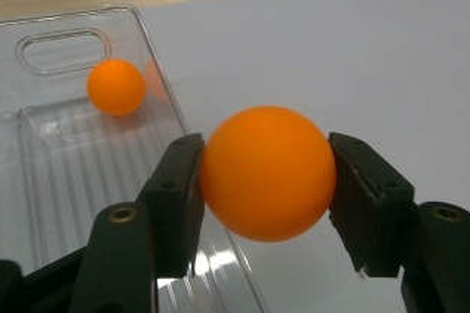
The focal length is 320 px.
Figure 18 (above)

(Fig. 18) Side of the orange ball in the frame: left.
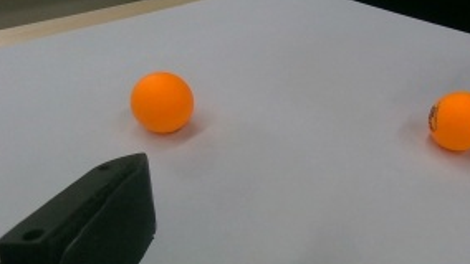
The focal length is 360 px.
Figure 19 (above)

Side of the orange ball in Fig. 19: left.
